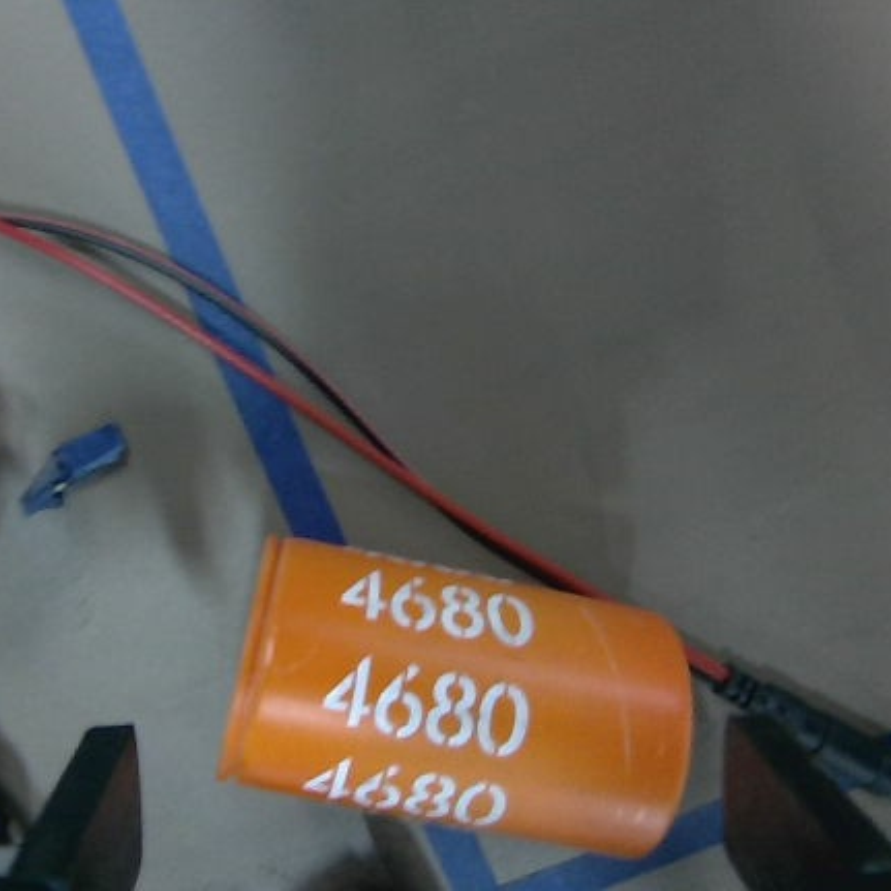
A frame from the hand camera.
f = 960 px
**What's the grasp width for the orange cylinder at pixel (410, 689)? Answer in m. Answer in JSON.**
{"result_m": 0.044}

